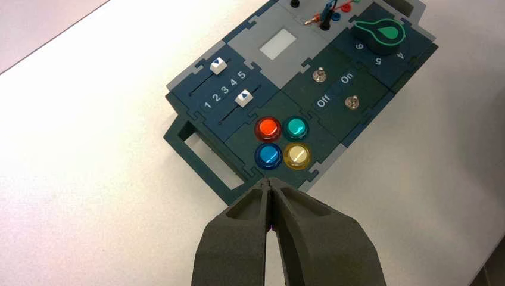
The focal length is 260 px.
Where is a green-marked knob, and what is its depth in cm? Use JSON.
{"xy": [381, 34], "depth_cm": 32.6}
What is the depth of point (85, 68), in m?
0.437
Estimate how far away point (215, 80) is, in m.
0.333
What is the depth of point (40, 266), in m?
0.353
